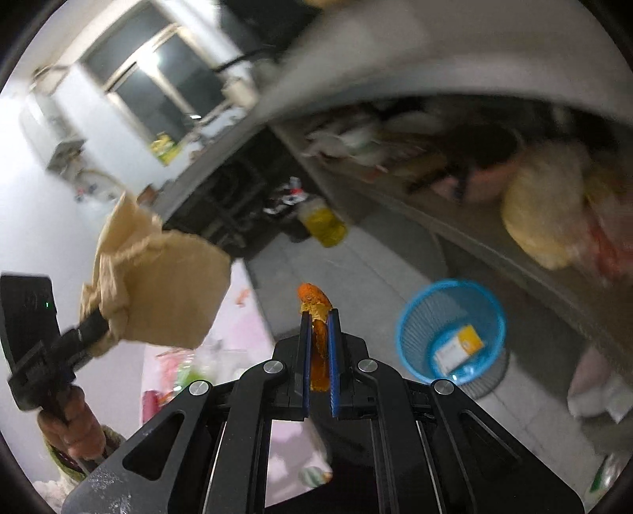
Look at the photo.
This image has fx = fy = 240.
### the camera and the spot at 315,123 less than 380 millimetres apart? (yes/no)
no

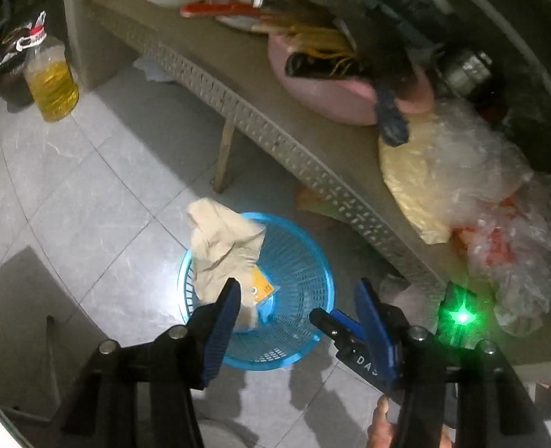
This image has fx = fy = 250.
### the camera and the spot at 381,67 less than 120 millimetres apart? (yes/no)
no

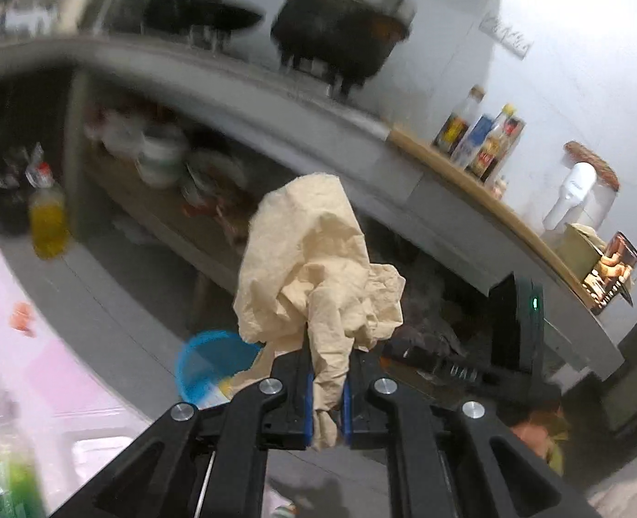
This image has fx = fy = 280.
### the camera and the spot at 540,418 less than 60 millimetres apart? (yes/no)
no

